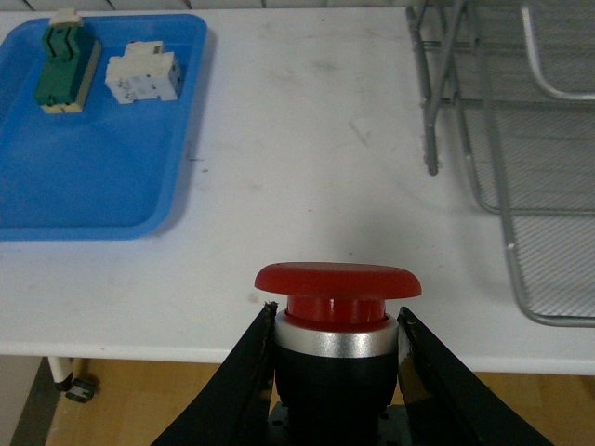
What does the white blocky component measure across?
a) 17 centimetres b) 4 centimetres c) 2 centimetres d) 9 centimetres

d

How far from the green-and-cream block at (64, 68) is the white blocky component at (143, 73)?
a) 6 centimetres b) 4 centimetres c) 12 centimetres d) 21 centimetres

c

Tell me the distance between the button at (337, 302) and the flat blue tray at (102, 177).
a) 42 centimetres b) 103 centimetres c) 66 centimetres

a

